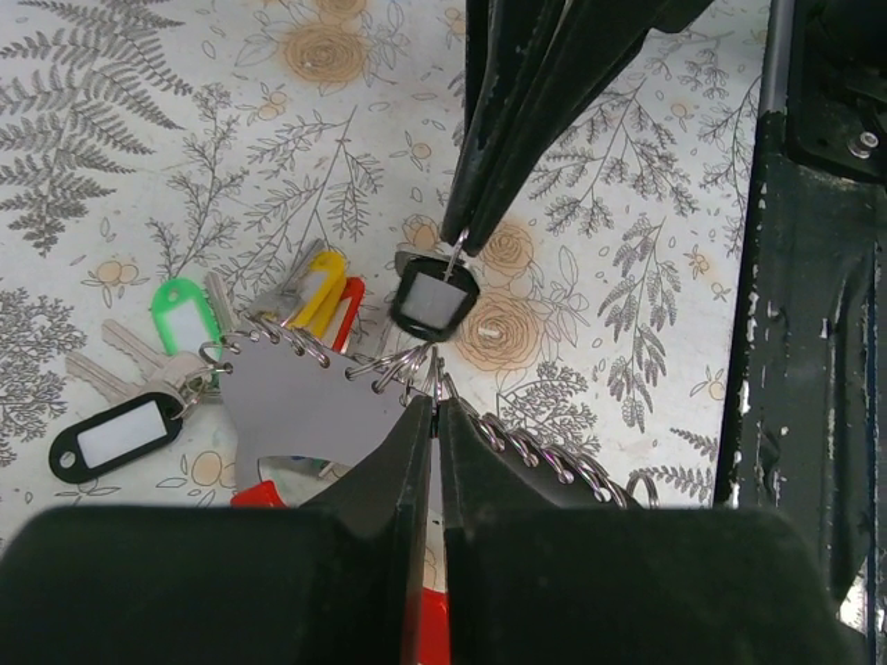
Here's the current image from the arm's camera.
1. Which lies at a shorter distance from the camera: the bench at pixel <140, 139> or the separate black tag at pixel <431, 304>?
separate black tag
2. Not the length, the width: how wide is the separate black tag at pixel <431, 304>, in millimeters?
20
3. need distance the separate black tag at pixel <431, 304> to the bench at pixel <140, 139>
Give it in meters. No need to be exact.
0.19
